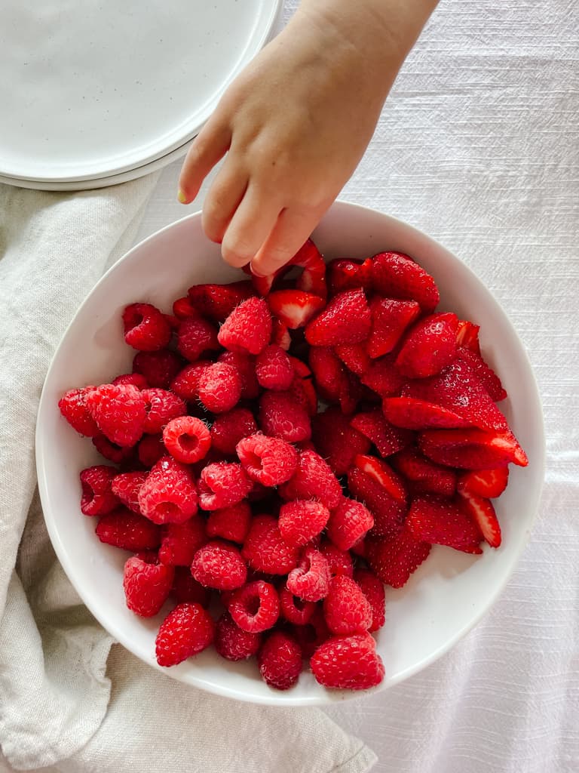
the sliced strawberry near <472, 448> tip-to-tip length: 47 mm
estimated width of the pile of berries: 192 mm
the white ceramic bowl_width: 225 mm
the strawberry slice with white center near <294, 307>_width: 24 mm
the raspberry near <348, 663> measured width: 22 mm
